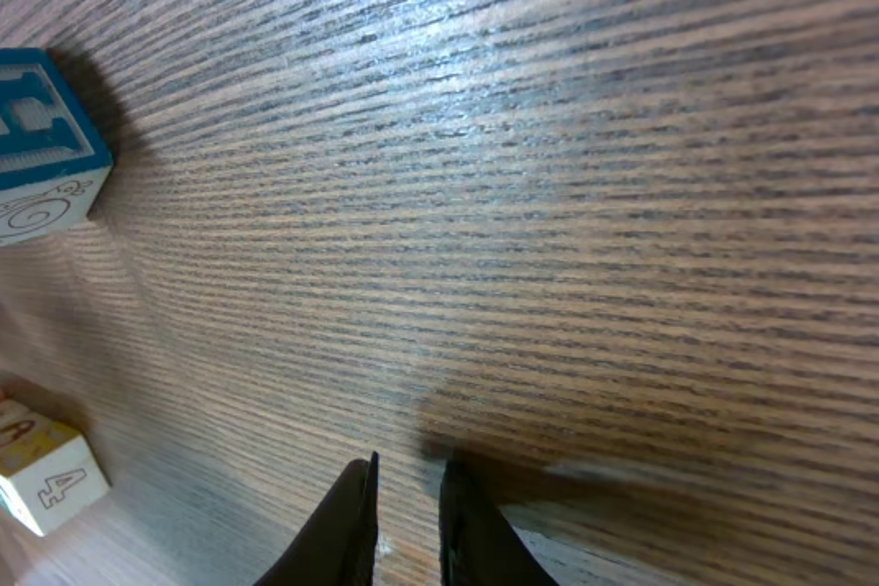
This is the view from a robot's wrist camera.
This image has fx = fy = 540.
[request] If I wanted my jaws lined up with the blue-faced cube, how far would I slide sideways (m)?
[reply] Should be 0.079 m left.
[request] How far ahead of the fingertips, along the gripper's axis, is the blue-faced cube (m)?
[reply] About 0.031 m, forward only.
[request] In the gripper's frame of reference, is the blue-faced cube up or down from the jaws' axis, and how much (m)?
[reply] Go 0.051 m up.
